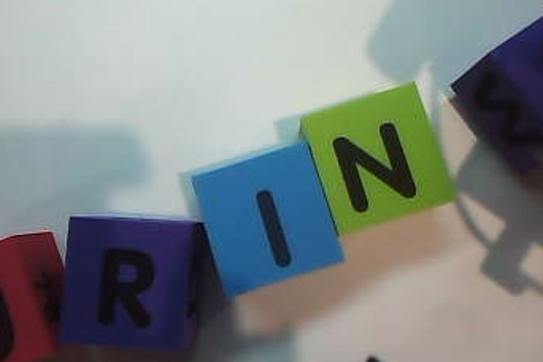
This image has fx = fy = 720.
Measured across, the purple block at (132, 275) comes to 5.3 cm.
